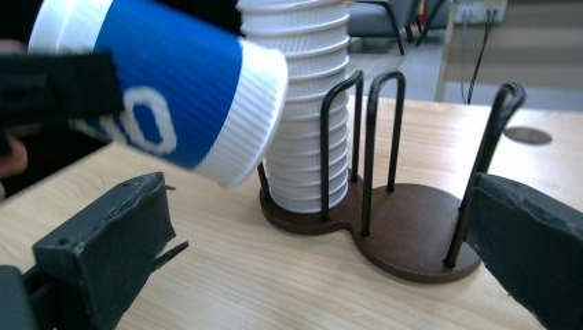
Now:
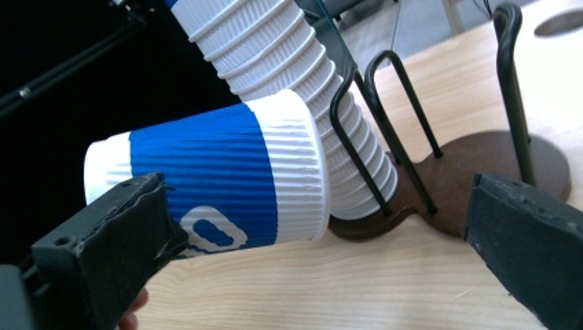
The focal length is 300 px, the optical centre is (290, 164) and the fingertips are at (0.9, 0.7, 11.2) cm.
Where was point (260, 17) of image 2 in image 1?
out of view
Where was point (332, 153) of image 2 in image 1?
[305, 138]
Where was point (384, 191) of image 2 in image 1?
[331, 198]
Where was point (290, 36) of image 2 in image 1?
[323, 7]
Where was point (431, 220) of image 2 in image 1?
[359, 241]
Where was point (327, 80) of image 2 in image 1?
[334, 69]
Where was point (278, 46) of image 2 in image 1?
[307, 8]
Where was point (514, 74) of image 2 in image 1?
[497, 144]
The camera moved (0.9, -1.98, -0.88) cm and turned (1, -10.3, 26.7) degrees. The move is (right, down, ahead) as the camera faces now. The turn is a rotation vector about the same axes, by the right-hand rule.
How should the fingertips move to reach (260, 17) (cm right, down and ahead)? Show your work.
Same point in image 1: out of view, so can't triangulate
Depth by eye ≈ 18.4 cm
Right of the camera = (x - centre x) × depth / focal length = (260 - 290) × 18.4 / 300 = -1.8 cm
Down from the camera = (y - centre y) × depth / focal length = (17 - 164) × 18.4 / 300 = -9.0 cm
From the fingertips = (right, down, depth) - fingertips = (-1.8, -9.0, 18.4) - (0.9, 0.7, 11.2) = (-2.7, -9.7, 7.2) cm
Between the fingers? no
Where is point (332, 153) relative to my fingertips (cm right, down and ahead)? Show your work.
Same point in image 1: (305, 138)
Lens distortion: small
Corrected for the turn = (305, 138) rotated by (-1, 10.3, -26.7) degrees = (346, 126)
Shift in y = 126 - 153 = -27 px
Pixels from centre = 126 - 164 = -38 px
Depth = (focal length × move down - pixels from centre × move ahead) / shift = (300 × (-1.98) - (-38) × (-0.88)) / (-27) = (-594 - 33.44) / (-27) = -627.44 / (-27) = 23.2 cm
Right of the camera = (x - centre x) × depth / focal length = (332 - 290) × 23.2 / 300 = 3.2 cm
Down from the camera = (y - centre y) × depth / focal length = (153 - 164) × 23.2 / 300 = -0.9 cm
From the fingertips = (right, down, depth) - fingertips = (3.2, -0.9, 23.2) - (0.9, 0.7, 11.2) = (2.3, -1.6, 12.0) cm
Between the fingers? no
